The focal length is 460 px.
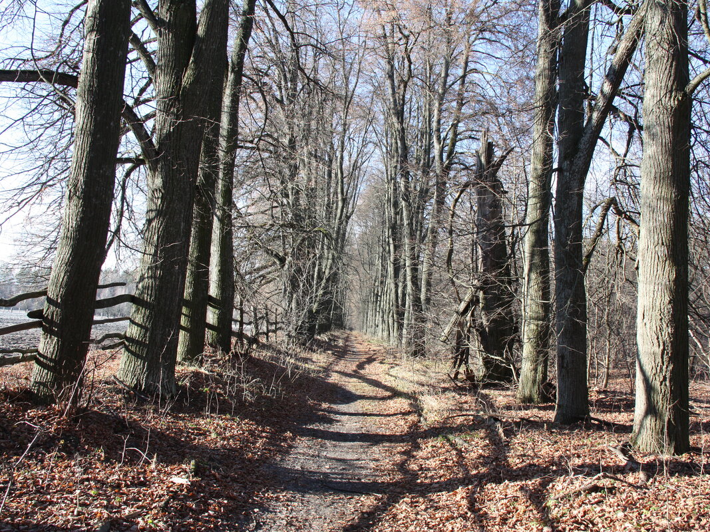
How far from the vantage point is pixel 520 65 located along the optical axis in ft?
26.4

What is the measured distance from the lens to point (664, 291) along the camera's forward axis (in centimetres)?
504

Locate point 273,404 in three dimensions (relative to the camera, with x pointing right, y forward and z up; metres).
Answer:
(-1.52, 8.62, -2.59)

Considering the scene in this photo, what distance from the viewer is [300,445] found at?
679cm

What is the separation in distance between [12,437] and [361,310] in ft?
180

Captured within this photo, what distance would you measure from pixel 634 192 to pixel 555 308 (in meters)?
2.24

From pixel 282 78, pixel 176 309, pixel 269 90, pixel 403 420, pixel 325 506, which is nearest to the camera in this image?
pixel 325 506

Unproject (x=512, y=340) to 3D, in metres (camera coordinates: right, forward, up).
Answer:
(3.71, 10.73, -1.76)

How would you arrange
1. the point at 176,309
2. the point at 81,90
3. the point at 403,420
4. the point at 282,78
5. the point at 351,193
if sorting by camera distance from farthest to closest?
the point at 351,193 → the point at 282,78 → the point at 403,420 → the point at 176,309 → the point at 81,90

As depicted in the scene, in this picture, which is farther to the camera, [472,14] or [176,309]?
[472,14]

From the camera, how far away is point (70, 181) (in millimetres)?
5460

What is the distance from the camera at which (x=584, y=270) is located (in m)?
7.29

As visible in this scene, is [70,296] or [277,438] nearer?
[70,296]

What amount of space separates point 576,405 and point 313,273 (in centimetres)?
1392

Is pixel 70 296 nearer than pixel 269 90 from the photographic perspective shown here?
Yes

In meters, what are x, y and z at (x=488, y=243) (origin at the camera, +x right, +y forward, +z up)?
(3.00, 10.28, 0.52)

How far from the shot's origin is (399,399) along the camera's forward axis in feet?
35.0

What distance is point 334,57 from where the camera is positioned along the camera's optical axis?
9.46 metres

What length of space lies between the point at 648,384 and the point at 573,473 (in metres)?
1.37

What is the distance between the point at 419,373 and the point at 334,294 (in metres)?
8.31

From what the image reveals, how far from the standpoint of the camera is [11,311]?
36265mm

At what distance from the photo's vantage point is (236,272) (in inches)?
431

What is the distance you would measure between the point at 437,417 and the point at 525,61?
650cm
